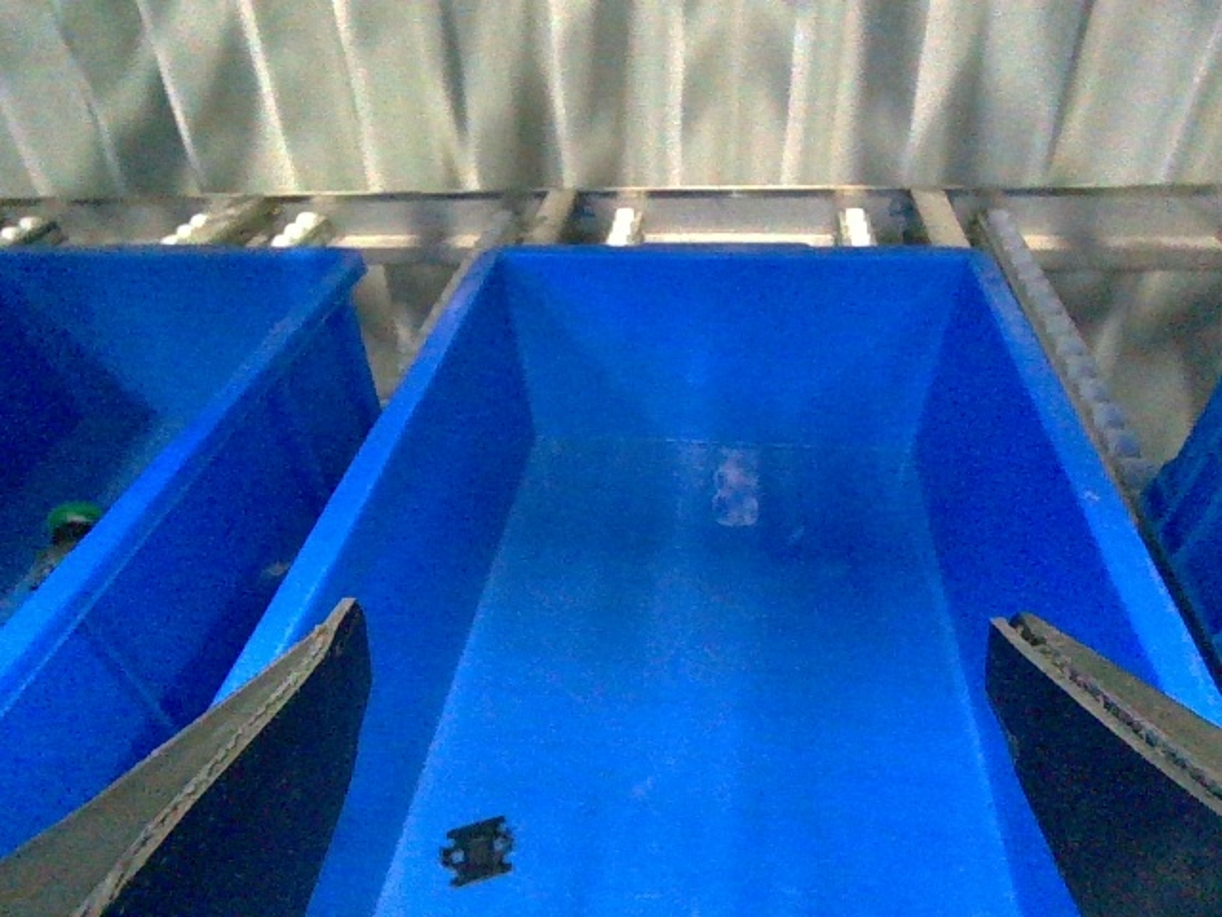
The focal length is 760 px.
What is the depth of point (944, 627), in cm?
49.7
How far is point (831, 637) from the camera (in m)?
0.50
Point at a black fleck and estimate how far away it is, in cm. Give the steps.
Location: (480, 845)
Opposite edges: (440, 862), (515, 841)
Size in pixels = sqrt((515 - 440)^2 + (862 - 841)^2) = 78 px
Real size ≈ 3.9 cm
Distance from the camera = focal length * real size / size in pixels = 760 * 3.9 / 78 = 38.0 cm
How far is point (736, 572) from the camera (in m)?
0.55
